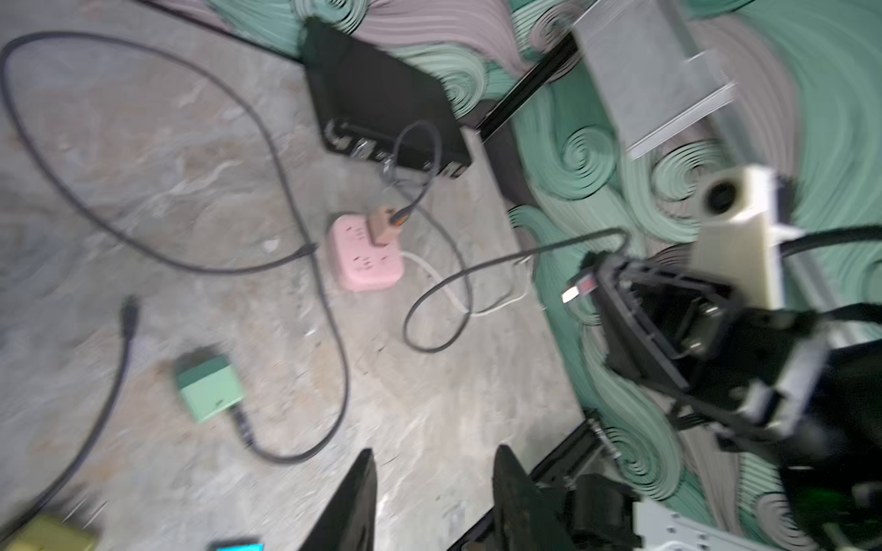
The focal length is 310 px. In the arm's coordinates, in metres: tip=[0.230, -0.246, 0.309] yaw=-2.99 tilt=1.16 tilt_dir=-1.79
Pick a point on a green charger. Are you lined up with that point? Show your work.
Green charger: pixel (209, 385)
Where the gripper would land, going straight down: (236, 476)
Offset right in the image ≈ -0.046 m
Offset up in the image ≈ 0.065 m
Image right, in the arm's axes = (cos(yaw), sin(yaw)) = (cos(-2.99), sin(-2.99)) = (-0.989, -0.151)
Image up, in the arm's axes = (-sin(yaw), cos(yaw)) = (0.151, -0.989)
Move = offset right * image right + offset up * image up = -0.046 * (-0.989, -0.151) + 0.065 * (0.151, -0.989) = (0.055, -0.057) m
New position = tip + move = (0.230, -0.246) + (0.055, -0.057) = (0.285, -0.303) m
Distance to move = sqrt(0.055^2 + (-0.057)^2) = 0.079 m
Lined up (within 0.02 m)? 0.079 >= 0.02, so no
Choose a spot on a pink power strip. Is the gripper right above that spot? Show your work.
Pink power strip: pixel (369, 267)
Where the gripper would land, going straight down: (236, 476)
Offset right in the image ≈ 0.084 m
Offset up in the image ≈ 0.230 m
Image right, in the arm's axes = (cos(yaw), sin(yaw)) = (cos(-2.99), sin(-2.99)) = (-0.989, -0.151)
Image up, in the arm's axes = (-sin(yaw), cos(yaw)) = (0.151, -0.989)
Move = offset right * image right + offset up * image up = 0.084 * (-0.989, -0.151) + 0.230 * (0.151, -0.989) = (-0.048, -0.240) m
New position = tip + move = (0.230, -0.246) + (-0.048, -0.240) = (0.182, -0.486) m
Distance to move = sqrt((-0.048)^2 + (-0.240)^2) = 0.245 m
Lined up (within 0.02 m)? 0.245 >= 0.02, so no
